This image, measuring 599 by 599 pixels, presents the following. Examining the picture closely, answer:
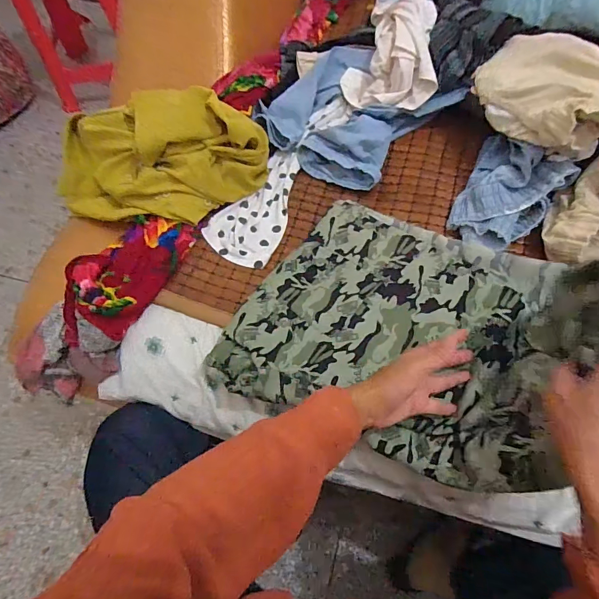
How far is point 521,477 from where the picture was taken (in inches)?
14.26

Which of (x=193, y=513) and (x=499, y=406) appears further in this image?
(x=499, y=406)

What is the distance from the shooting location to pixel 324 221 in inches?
23.24

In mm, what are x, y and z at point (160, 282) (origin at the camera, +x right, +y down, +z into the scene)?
(-194, -23, 564)

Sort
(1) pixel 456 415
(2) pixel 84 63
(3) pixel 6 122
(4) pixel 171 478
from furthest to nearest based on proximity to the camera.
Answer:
1. (2) pixel 84 63
2. (3) pixel 6 122
3. (1) pixel 456 415
4. (4) pixel 171 478

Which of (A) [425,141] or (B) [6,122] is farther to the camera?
(B) [6,122]

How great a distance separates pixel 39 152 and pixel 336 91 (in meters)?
1.15

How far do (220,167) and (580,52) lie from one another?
524mm

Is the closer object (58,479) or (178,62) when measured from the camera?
(178,62)

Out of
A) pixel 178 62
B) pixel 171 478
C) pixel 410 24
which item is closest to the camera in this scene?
pixel 171 478

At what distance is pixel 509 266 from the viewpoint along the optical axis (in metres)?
0.52

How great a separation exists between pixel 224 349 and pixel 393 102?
1.583ft

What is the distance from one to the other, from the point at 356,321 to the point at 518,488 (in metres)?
0.24

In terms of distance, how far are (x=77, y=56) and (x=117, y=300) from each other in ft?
4.76

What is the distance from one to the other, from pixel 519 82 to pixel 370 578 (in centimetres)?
86.8

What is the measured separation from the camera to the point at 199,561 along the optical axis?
0.907 ft

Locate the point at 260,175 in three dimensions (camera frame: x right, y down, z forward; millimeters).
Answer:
(-60, -196, 642)

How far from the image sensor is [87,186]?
2.335 feet

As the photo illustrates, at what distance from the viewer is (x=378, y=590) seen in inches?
28.80

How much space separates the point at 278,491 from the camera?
31.9cm

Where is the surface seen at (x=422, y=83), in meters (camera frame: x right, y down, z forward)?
(0.194, -0.338, 0.635)

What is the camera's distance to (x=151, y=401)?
1.787 feet

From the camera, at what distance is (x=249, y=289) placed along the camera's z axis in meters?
0.57
